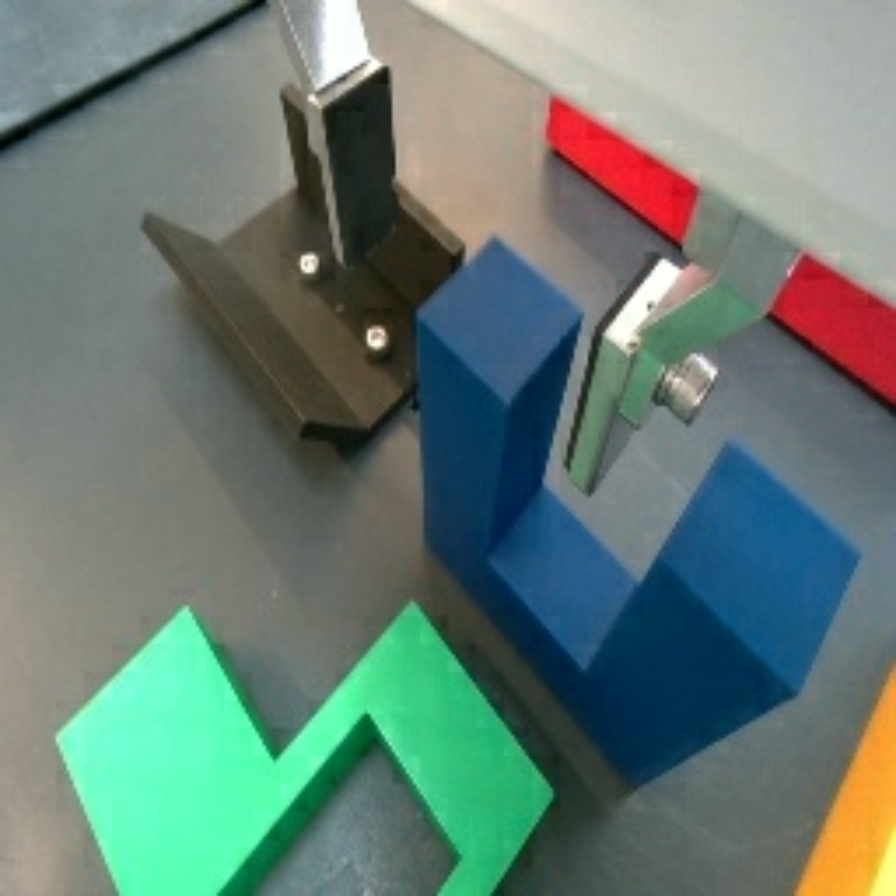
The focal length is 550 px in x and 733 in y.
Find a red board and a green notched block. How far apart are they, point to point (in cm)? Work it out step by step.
Red board: pixel (845, 323), depth ≈ 24.1 cm
Green notched block: pixel (183, 792), depth ≈ 15.5 cm
Gap in the image plane ≈ 27.9 cm
Depth gap = 24.1 - 15.5 = 8.6 cm
Straight-line distance = √(gap in the image plane² + depth gap²) = √(27.9² + 8.6²) = 29.2 cm
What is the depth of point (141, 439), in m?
0.239
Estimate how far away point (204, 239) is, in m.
0.270
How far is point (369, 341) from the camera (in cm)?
24.4
